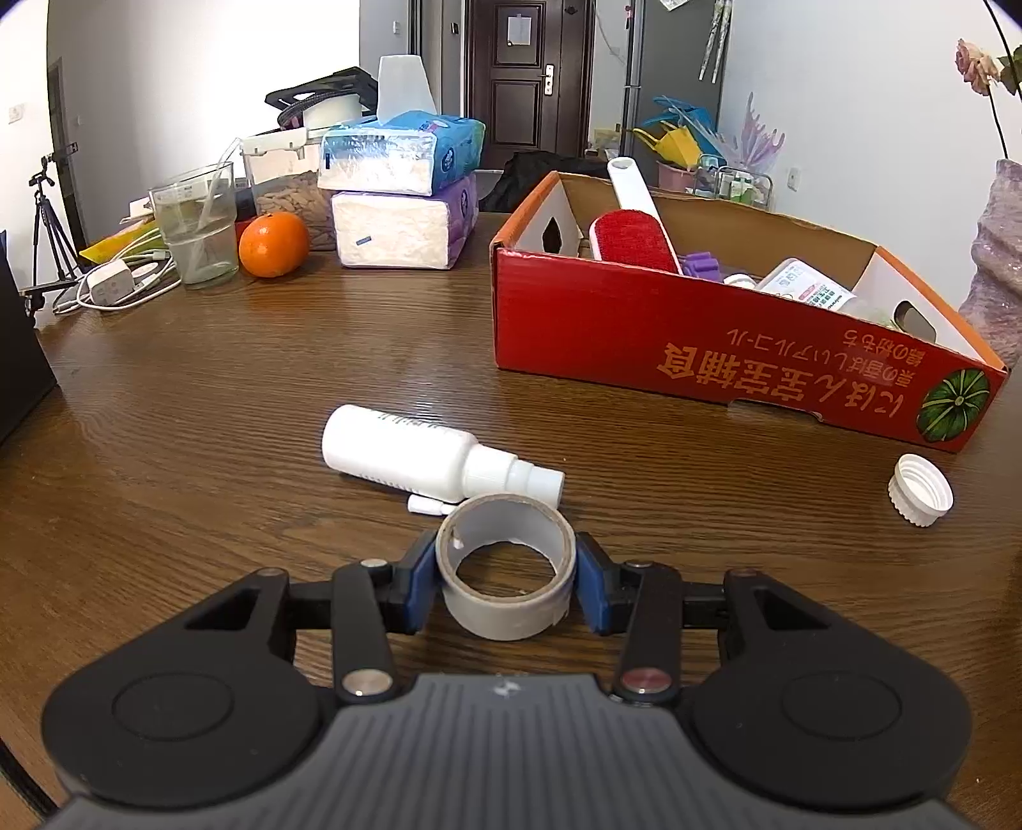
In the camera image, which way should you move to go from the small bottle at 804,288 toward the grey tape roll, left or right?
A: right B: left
B: left
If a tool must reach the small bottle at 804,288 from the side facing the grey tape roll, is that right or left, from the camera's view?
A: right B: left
B: left
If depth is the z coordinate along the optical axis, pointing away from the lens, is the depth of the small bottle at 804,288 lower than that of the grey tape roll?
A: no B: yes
A: no
